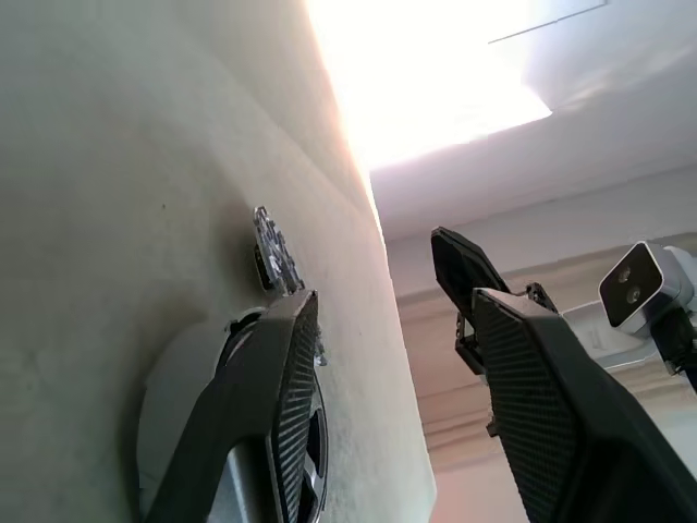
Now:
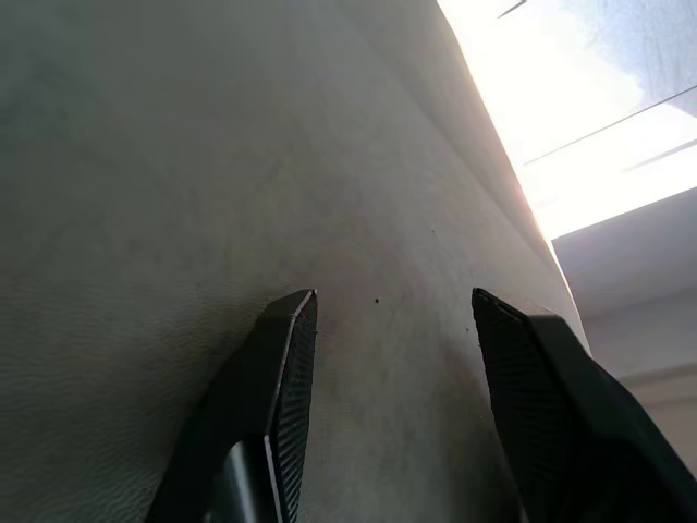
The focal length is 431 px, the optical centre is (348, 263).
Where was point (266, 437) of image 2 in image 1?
on the gripper
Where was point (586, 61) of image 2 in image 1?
out of view
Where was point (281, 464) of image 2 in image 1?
on the gripper
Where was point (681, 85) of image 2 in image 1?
[494, 31]
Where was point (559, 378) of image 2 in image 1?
on the gripper
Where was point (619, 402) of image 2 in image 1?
on the gripper
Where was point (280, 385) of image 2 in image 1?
on the gripper
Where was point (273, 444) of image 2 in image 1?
on the gripper
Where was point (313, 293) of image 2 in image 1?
on the gripper
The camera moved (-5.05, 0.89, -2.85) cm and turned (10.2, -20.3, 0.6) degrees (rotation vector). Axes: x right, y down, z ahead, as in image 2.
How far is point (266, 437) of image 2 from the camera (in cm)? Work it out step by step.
Same point in image 1: it moves with the camera, so can't triangulate
Depth: about 6.0 cm
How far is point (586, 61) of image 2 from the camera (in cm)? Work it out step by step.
Same point in image 1: out of view, so can't triangulate
Depth: about 83.8 cm
